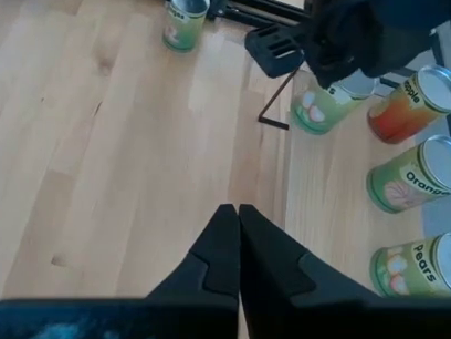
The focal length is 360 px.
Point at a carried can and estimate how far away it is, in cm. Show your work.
Pixel: (188, 4)
Edges: (167, 12), (202, 24)
Size in the image = sqrt((202 - 167)^2 + (24 - 12)^2) = 37 px
Physical size ≈ 6.5 cm
Distance from the camera = focal length * physical size / size in the image = 360 * 6.5 / 37 = 63.2 cm
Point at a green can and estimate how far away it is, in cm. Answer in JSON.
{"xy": [321, 105], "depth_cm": 46.4}
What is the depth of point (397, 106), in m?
0.475
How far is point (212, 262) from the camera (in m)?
0.067
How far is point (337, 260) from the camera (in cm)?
42.8
